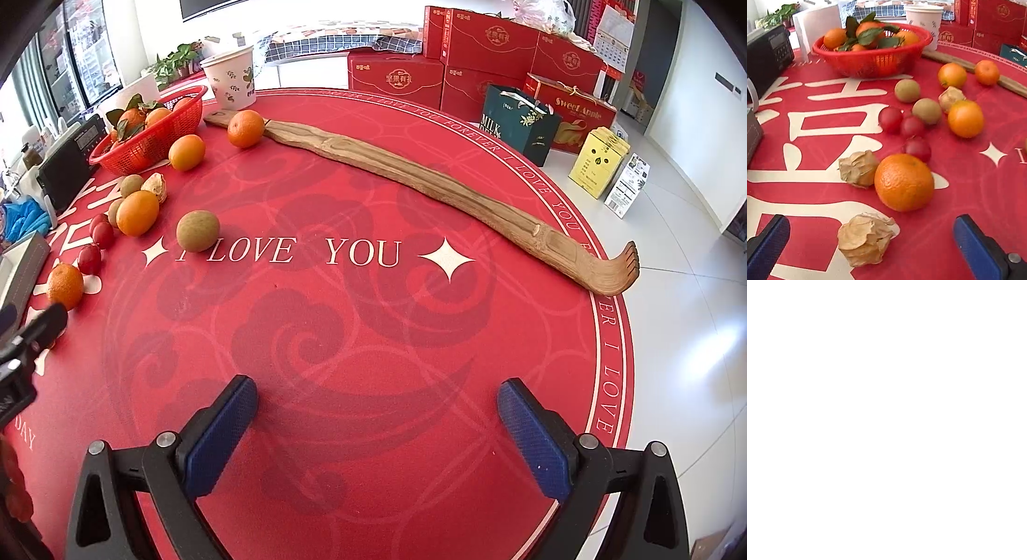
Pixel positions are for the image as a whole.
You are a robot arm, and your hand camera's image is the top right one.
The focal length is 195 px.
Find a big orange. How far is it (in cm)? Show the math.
Pixel: (904, 182)
Endpoints: (897, 153), (911, 211)
Size in the image = √((911 - 897)² + (211 - 153)²) = 60 px
Physical size ≈ 3.5 cm
Distance = focal length · physical size / size in the image = 195 · 3.5 / 60 = 11.4 cm
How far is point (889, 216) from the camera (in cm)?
12.4
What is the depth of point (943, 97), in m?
0.171
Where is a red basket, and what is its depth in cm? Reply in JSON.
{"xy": [873, 56], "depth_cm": 18.4}
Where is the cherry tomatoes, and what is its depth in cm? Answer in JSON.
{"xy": [917, 149], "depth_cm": 13.5}
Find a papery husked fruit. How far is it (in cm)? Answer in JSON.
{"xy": [865, 239], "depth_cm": 9.2}
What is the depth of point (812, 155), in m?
0.165
